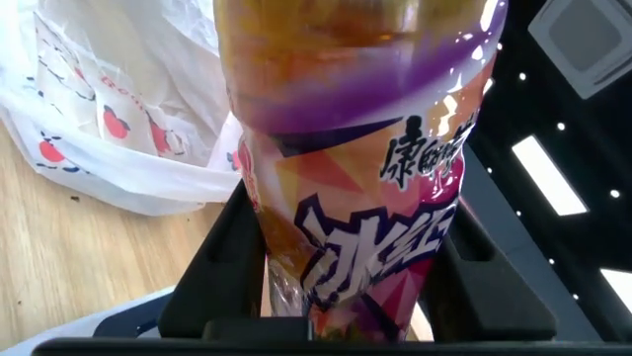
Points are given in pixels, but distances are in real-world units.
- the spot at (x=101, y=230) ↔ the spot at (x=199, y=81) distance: 10.0 in
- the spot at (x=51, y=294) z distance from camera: 7.0 in
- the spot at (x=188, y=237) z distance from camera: 13.5 in
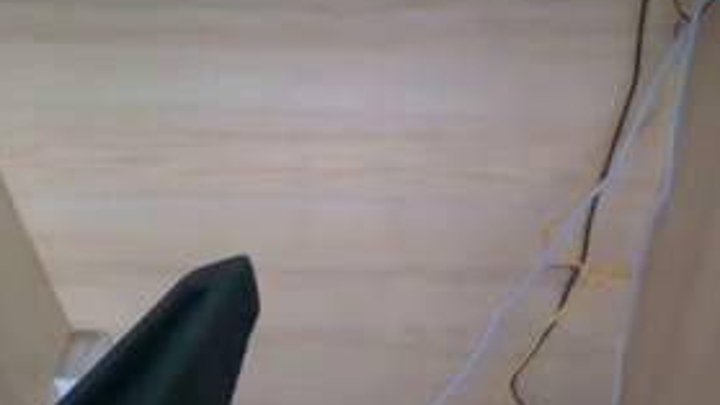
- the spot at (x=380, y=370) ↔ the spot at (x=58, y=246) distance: 17.3 in
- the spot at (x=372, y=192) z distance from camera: 41.2 in
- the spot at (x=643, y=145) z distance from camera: 36.8 in
